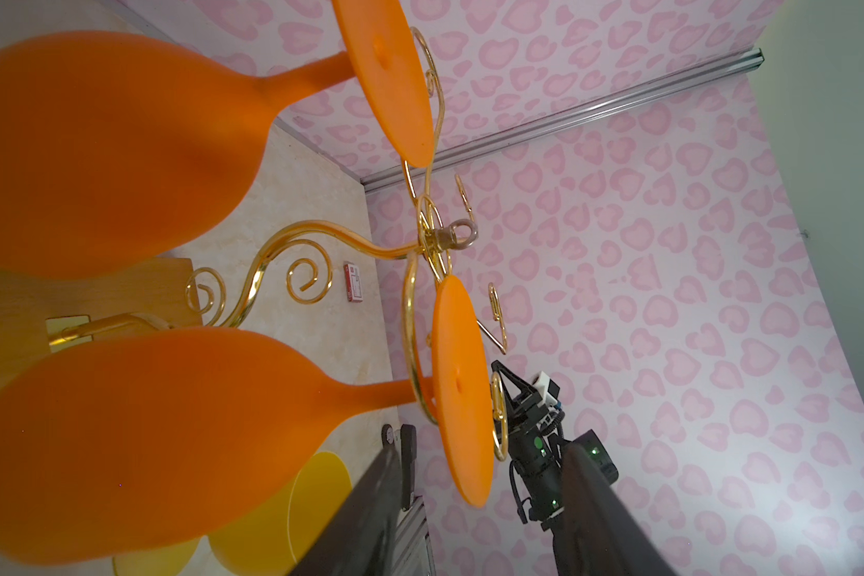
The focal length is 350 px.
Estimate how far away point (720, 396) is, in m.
0.725
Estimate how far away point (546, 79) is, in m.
0.710
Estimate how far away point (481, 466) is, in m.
0.124
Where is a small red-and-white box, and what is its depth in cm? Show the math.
Pixel: (353, 278)
Edge pixels: (350, 263), (355, 301)
Span in the image = √((355 - 350)² + (301 - 263)²) = 38 px
Physical span ≈ 7.4 cm
Distance = focal length × physical span / span in the image = 350 × 7.4 / 38 = 68.2 cm
